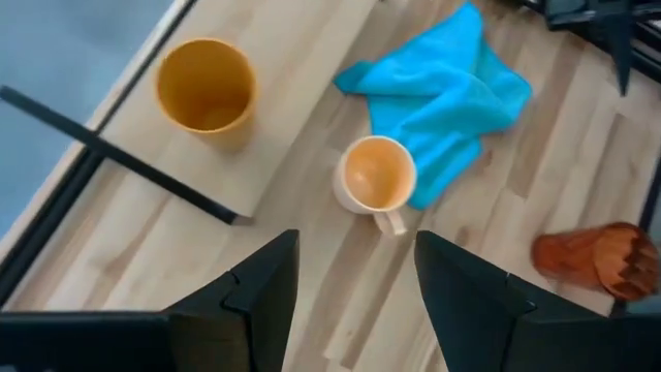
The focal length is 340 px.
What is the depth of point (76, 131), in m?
0.35
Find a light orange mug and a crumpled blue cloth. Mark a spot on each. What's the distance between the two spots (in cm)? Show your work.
Light orange mug: at (377, 177), depth ~ 44.6 cm
Crumpled blue cloth: at (444, 93), depth ~ 47.0 cm
Difference in the image plane ~ 15.4 cm
Depth difference = 47.0 - 44.6 = 2.4 cm
Straight-line distance = sqrt(difference in the image plane**2 + depth difference**2) = sqrt(15.4**2 + 2.4**2) = 15.6 cm
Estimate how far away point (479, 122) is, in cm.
48.3
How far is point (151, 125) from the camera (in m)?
0.39
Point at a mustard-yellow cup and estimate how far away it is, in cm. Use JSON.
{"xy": [205, 85], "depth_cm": 34.9}
